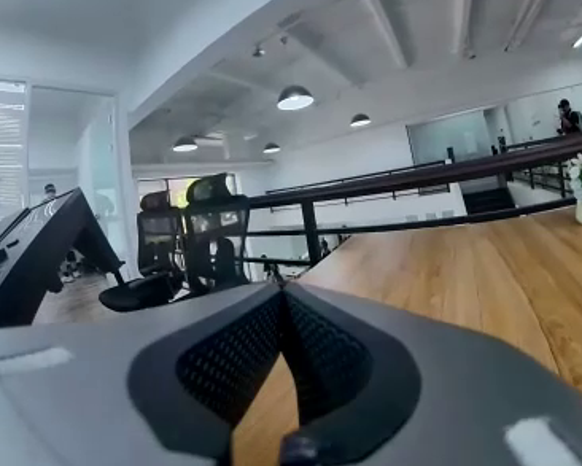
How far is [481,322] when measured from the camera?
34.8 cm

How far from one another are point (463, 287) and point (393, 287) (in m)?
0.155

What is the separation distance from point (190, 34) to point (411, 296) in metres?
2.315

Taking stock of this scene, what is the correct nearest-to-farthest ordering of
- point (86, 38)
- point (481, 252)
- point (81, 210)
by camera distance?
point (81, 210), point (481, 252), point (86, 38)

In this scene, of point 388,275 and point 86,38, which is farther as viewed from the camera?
point 86,38

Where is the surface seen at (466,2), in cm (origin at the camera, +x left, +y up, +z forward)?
(-297.3, 341.7, 216.4)

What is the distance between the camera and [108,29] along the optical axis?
1.710 metres

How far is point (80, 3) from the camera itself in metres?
1.245

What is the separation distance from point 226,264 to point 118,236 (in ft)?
6.195

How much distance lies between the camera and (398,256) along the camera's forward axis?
730mm

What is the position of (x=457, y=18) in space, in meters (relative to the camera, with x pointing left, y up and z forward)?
(-3.245, 3.708, 2.752)

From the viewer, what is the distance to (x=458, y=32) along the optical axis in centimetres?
311.2

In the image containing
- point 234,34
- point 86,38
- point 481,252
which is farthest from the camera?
point 86,38

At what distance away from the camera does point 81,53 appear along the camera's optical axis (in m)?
1.654

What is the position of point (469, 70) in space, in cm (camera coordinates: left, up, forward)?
(-436.8, 350.5, 402.7)

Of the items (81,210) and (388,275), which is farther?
(388,275)

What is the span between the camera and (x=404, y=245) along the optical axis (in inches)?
32.10

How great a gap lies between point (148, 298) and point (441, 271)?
167.9 centimetres

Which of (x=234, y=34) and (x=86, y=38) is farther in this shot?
(x=86, y=38)

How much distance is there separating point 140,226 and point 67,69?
6.728 ft

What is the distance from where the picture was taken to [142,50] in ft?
6.387

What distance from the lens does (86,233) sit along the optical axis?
0.739ft

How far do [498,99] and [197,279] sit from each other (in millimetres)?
6694
